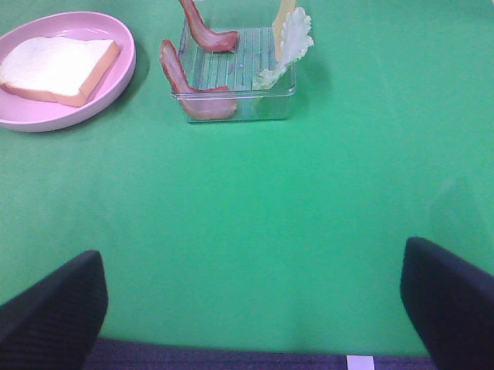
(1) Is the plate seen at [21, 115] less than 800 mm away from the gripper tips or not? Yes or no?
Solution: Yes.
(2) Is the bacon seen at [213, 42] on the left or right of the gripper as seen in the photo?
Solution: I'm going with left.
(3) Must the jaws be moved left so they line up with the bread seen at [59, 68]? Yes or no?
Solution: Yes.
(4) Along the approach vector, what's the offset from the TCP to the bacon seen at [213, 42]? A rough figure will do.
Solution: Estimated 43 cm.
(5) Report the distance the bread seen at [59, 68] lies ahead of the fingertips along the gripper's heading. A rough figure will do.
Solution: 39 cm ahead.
